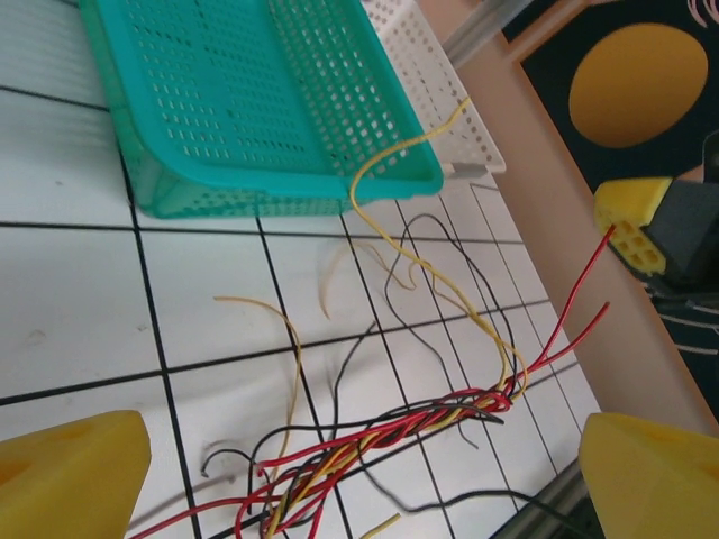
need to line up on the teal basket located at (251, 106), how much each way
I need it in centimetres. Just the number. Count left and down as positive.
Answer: (10.6, -2.6)
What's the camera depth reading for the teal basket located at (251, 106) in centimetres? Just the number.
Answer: 42.7
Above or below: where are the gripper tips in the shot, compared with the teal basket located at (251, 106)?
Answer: below
